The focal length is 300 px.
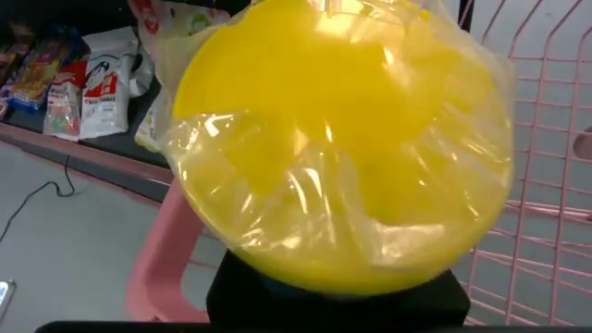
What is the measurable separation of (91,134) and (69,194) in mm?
1034

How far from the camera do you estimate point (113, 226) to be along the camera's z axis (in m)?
1.217

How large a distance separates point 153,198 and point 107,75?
0.594 m

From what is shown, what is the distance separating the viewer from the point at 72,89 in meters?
0.613

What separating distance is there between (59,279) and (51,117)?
0.939 meters

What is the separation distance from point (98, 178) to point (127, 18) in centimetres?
80.8

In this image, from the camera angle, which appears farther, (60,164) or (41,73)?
(60,164)

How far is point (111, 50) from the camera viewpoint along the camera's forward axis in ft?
1.990

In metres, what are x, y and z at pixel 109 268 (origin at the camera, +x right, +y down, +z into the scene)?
(-0.711, 0.384, 1.159)

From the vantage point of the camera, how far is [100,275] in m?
1.170

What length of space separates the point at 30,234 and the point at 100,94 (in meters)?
1.281

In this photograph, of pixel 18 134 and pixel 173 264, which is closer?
pixel 173 264

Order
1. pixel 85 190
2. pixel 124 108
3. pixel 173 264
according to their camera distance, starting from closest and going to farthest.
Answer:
pixel 173 264, pixel 124 108, pixel 85 190

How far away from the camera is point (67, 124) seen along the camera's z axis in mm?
626

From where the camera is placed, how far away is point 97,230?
4.082ft

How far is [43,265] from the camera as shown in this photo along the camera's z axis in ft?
4.313

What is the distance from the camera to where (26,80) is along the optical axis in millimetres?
730

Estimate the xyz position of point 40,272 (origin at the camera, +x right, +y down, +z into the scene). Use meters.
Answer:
(-1.104, 0.448, 1.311)

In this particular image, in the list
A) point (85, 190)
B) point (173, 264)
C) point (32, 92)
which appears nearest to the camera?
point (173, 264)

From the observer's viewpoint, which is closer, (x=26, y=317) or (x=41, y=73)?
(x=41, y=73)

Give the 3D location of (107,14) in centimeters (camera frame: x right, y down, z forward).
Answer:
(-42.4, -35.1, 68.0)

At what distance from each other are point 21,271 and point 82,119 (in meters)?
1.238

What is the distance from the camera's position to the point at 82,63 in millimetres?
631
